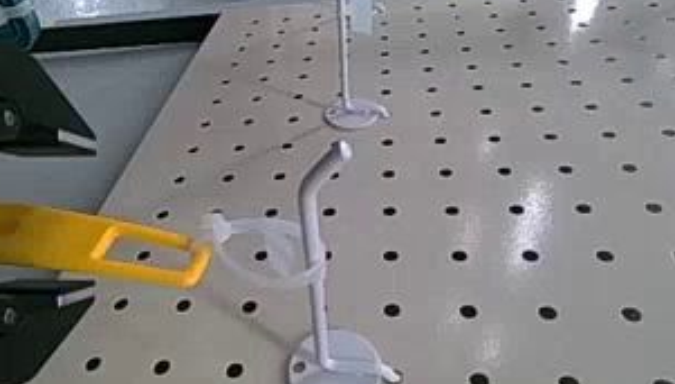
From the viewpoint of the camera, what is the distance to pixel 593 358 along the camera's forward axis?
0.172 m

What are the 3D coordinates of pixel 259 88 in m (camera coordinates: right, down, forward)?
(-0.056, -0.073, 0.344)

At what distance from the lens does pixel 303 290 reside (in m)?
0.201

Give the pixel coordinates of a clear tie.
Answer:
[267,250]

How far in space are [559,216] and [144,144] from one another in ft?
0.778

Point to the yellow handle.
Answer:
(43, 236)

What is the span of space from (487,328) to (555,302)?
30 mm

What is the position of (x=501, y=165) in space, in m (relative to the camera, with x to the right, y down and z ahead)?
(0.083, -0.013, 0.257)

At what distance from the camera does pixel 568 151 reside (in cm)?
26.2

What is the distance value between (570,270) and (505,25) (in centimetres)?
24.6

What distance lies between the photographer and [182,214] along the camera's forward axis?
0.802 feet

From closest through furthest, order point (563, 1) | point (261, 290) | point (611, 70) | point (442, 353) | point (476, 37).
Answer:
point (442, 353), point (261, 290), point (611, 70), point (476, 37), point (563, 1)

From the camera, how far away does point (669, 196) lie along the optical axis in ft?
0.760

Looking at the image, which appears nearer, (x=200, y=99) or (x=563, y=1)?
(x=200, y=99)

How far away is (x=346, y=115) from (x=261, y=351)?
0.544 ft

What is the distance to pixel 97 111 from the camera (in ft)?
1.314

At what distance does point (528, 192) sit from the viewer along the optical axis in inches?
9.45

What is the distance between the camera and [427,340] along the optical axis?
0.592ft

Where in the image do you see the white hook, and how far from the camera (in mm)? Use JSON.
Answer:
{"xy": [317, 261], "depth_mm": 125}

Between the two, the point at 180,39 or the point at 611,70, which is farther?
the point at 180,39
